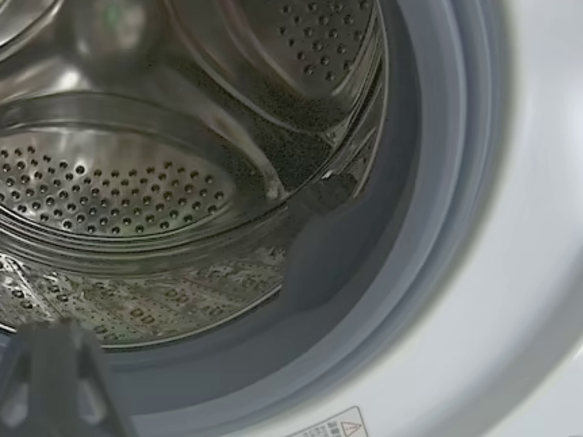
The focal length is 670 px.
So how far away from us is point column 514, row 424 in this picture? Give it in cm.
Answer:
Approximately 38.7 centimeters.
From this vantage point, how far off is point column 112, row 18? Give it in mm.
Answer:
Looks like 641 millimeters.
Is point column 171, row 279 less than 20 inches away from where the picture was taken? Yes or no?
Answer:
No.
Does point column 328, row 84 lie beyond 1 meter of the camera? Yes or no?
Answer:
No.
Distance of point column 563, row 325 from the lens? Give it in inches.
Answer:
Maybe 14.6 inches.
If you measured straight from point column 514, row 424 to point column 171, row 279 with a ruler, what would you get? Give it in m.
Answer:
roughly 0.430 meters
